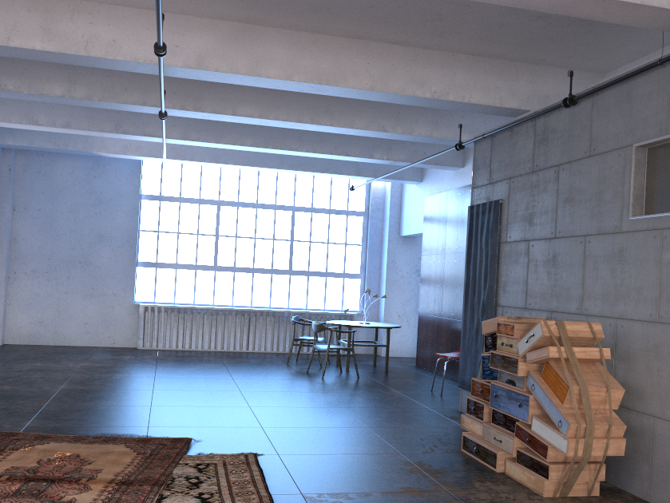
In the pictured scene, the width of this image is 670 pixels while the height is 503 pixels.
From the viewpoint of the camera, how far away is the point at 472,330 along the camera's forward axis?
827cm

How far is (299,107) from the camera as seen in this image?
8.96m

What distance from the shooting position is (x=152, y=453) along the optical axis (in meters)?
5.70

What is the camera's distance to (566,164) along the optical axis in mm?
6585

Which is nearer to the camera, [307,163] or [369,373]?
[369,373]

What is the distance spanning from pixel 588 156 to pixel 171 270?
9628 mm

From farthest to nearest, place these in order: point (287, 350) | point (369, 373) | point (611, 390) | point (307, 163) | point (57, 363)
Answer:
point (287, 350) → point (307, 163) → point (369, 373) → point (57, 363) → point (611, 390)

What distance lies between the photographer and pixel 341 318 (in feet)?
47.5

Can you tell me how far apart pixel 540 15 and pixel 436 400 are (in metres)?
5.03

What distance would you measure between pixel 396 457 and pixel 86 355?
7.67m

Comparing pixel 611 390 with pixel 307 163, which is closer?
pixel 611 390

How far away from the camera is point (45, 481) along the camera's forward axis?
15.8ft

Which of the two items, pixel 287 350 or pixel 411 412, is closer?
pixel 411 412

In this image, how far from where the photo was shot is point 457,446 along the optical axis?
6635 mm

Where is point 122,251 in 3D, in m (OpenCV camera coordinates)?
(-4.11, 0.01, 13.75)

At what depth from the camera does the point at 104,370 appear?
414 inches

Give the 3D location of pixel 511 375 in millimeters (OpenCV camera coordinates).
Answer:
(1485, 1045, 5891)

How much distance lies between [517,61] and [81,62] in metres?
4.45

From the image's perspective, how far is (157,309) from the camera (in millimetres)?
13645

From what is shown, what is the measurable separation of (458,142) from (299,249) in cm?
581

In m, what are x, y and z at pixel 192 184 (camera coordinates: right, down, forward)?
(-2.83, -1.34, 14.21)

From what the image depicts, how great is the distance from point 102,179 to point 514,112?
875 centimetres

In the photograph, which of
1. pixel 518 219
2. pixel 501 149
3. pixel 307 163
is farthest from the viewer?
pixel 307 163
